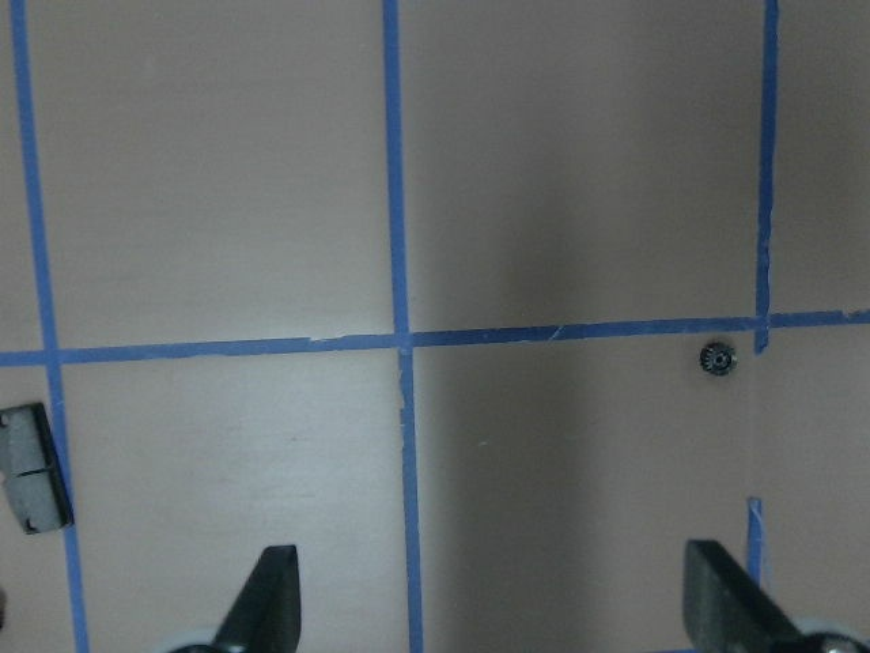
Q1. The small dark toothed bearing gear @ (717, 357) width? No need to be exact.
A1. about 1 inch

